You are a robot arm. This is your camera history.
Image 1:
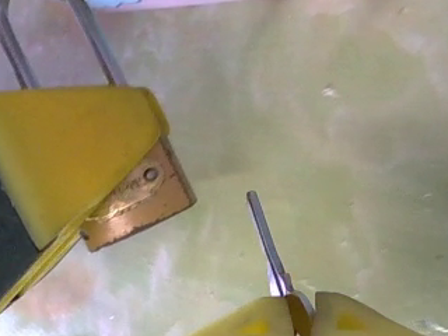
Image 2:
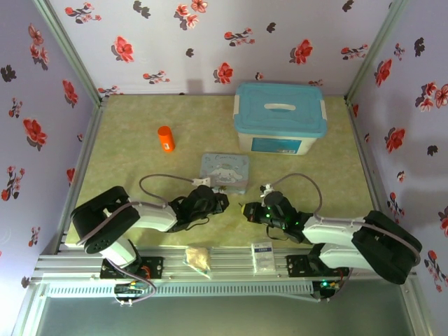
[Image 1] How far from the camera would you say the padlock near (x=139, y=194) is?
Close to 14.1 cm.
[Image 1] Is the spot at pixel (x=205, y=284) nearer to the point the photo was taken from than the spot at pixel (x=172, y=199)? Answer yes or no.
no
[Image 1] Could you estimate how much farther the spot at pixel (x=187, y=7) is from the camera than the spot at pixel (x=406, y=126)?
Close to 6.7 cm.
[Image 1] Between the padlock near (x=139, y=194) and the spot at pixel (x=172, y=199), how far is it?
I'd say 0.8 cm.
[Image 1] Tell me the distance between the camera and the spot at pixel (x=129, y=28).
The depth is 21.1 cm.
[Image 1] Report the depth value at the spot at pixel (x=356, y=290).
The camera is 12.3 cm from the spot at pixel (x=356, y=290).
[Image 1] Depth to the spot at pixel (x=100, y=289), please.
The camera is 22.1 cm from the spot at pixel (x=100, y=289).
